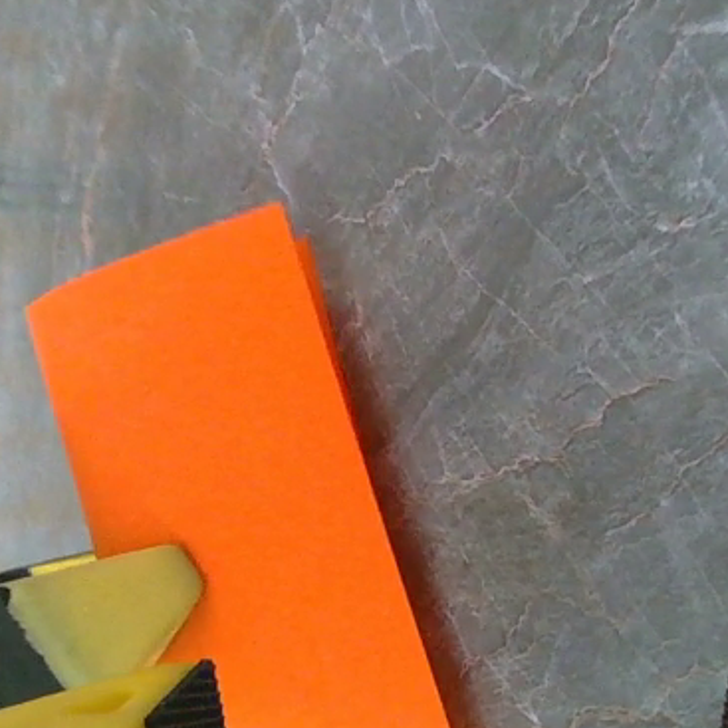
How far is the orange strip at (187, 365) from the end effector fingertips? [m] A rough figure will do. ~0.13 metres
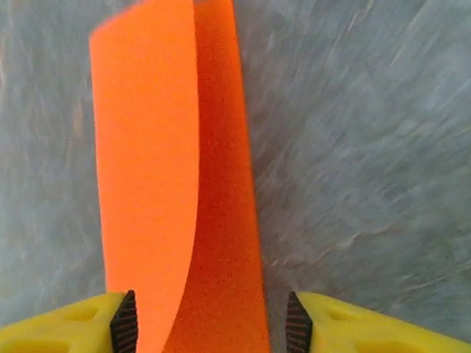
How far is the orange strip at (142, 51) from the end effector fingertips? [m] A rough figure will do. ~0.11 metres
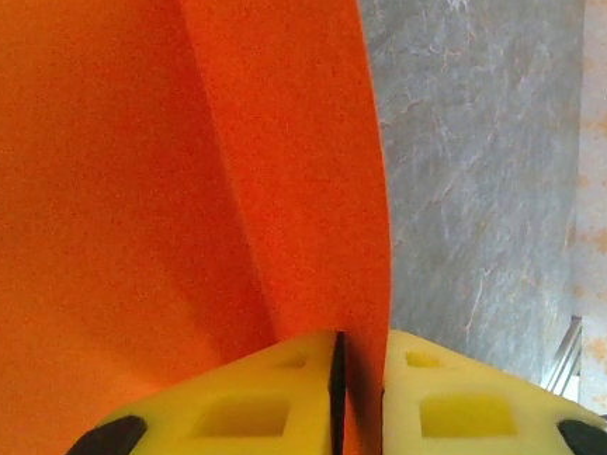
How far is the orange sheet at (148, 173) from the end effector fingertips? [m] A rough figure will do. ~0.06 metres
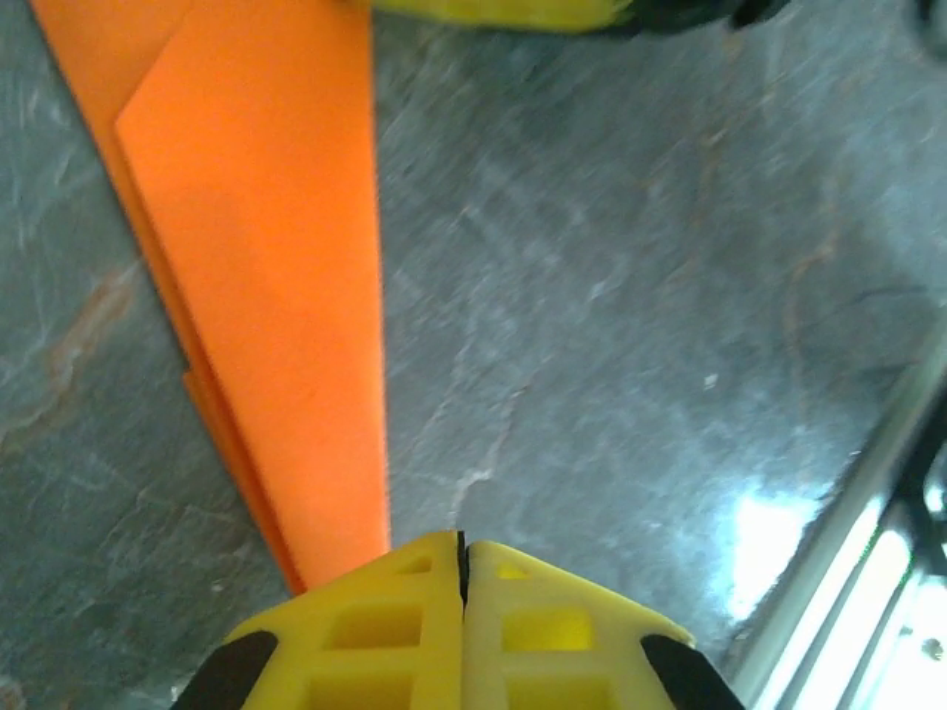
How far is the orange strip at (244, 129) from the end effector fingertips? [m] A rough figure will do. ~0.09 metres
